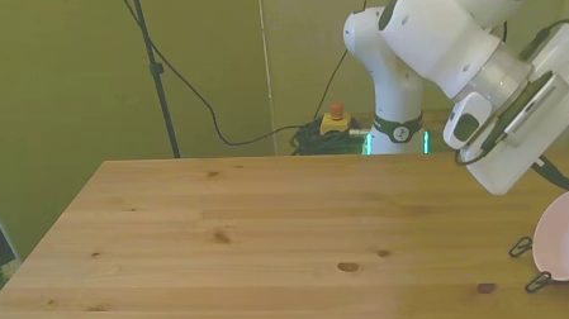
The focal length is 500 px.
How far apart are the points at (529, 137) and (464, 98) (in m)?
0.091
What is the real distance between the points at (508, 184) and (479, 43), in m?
0.169
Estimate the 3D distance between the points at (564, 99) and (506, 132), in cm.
7.2
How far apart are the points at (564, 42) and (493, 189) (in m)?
0.181
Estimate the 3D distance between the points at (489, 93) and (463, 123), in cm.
4.4
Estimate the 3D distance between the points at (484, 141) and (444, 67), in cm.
10.0
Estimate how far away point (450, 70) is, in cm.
56.4
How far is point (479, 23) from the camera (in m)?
0.596
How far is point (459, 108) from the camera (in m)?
0.592
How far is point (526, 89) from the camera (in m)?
0.566
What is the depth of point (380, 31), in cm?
58.4
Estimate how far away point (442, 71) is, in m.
0.568
